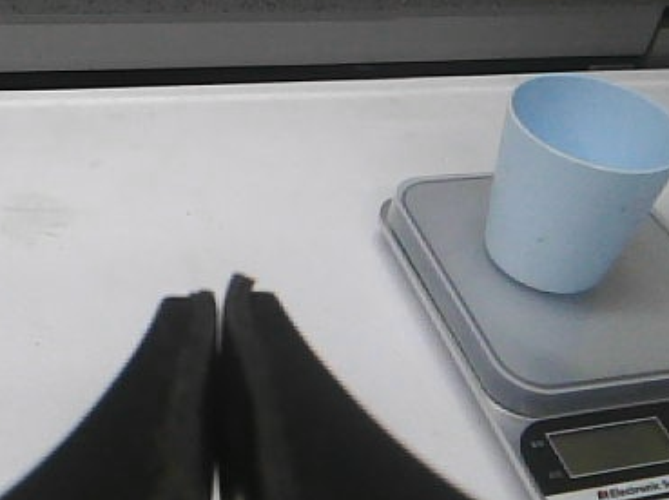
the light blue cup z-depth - 36.8 cm
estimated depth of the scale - 38.4 cm
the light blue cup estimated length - 10.0 cm
